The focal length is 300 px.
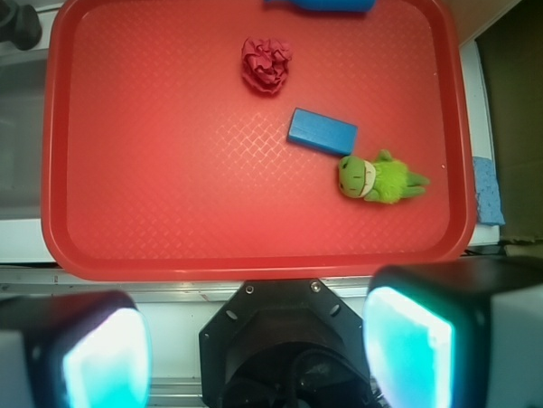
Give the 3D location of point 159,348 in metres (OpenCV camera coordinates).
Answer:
(-0.107, 0.139, 0.276)

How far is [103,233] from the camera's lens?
27.6cm

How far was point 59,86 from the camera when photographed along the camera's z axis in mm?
274

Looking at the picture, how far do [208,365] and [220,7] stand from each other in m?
0.34

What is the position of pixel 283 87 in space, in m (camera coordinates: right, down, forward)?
(0.012, -0.115, 0.293)

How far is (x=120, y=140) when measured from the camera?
0.28 meters

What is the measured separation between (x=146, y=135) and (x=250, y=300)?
18.5 cm

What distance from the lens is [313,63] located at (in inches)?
11.69

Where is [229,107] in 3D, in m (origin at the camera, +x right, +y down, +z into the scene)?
(-0.040, -0.095, 0.289)

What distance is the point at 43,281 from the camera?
27.2 cm

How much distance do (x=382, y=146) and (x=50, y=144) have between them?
0.32 metres

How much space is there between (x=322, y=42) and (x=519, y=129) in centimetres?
21.0

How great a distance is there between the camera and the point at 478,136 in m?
0.31

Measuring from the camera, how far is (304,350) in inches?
7.30

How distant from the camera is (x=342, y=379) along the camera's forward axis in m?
0.18

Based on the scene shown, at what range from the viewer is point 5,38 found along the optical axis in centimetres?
26.9

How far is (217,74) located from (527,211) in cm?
32.9

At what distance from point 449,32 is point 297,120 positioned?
0.616ft
